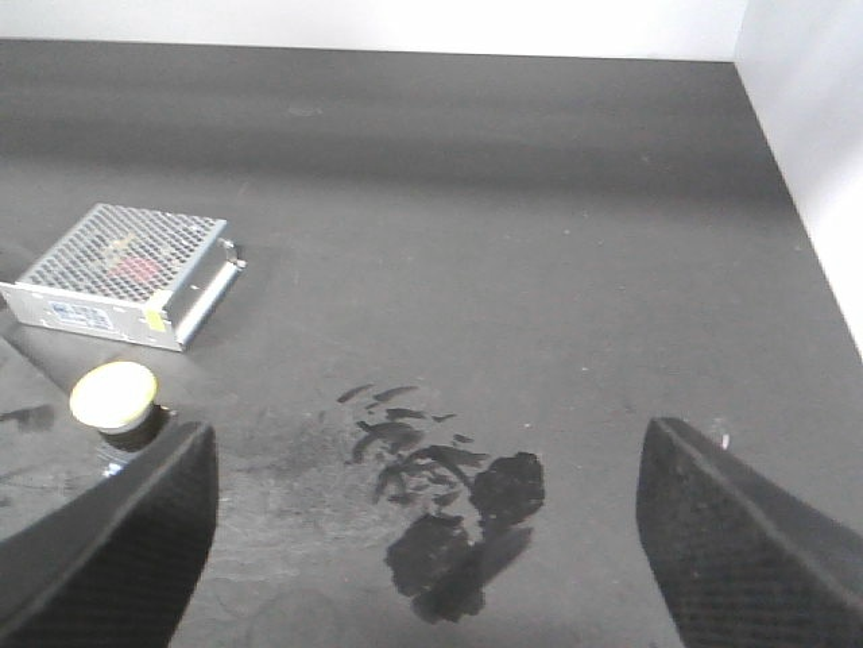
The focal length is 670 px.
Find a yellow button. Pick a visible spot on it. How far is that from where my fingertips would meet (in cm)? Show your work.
Where the fingertips would meet: at (432, 468), depth ≈ 12.0 cm
Yellow button: at (112, 398), depth ≈ 33.0 cm
Forward = object depth − fingertip depth = 33.0 − 12.0 = 21.0 cm
Right of the fingertips ≈ -15.6 cm
Down from the fingertips ≈ 1.8 cm
Distance = √(forward² + right² + down²) = √(21.0² + (-15.6)² + 1.8²) = 26.2 cm
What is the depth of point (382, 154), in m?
0.64
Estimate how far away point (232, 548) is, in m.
0.35
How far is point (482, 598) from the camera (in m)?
0.33
